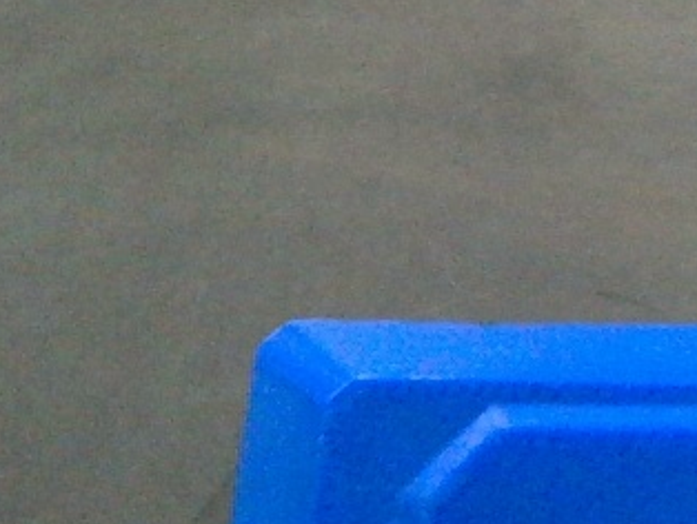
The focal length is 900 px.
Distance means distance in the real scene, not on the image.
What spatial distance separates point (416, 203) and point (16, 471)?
0.26m

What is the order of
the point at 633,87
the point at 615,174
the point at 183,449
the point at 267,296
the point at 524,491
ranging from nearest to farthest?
the point at 524,491 → the point at 183,449 → the point at 267,296 → the point at 615,174 → the point at 633,87

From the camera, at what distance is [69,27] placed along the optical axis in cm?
80.0

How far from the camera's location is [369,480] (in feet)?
0.25

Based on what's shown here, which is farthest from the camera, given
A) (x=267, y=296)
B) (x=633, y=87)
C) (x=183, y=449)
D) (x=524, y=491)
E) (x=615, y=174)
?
(x=633, y=87)

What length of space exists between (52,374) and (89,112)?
0.929ft

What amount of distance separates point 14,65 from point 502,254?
446mm

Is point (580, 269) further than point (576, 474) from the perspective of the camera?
Yes

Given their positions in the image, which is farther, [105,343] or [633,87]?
[633,87]

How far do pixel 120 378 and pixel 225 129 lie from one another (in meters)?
0.25

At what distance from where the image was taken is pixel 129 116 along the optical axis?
648 mm

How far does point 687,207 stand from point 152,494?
0.34 m

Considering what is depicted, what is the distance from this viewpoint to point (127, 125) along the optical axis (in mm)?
638

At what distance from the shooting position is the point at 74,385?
42.0 centimetres

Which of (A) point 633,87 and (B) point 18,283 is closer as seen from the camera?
(B) point 18,283

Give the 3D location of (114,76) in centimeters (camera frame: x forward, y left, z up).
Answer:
(71.0, 17.7, 14.3)

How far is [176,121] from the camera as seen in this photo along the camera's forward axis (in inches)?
25.28

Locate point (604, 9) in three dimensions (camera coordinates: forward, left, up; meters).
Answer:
(0.814, -0.241, 0.239)

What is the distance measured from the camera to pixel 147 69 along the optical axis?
717mm

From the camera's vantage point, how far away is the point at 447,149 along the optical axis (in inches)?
23.17

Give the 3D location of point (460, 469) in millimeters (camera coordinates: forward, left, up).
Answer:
(61, -8, -14)

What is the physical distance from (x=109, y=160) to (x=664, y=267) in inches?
13.83

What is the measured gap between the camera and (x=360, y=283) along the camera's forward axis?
18.62 inches
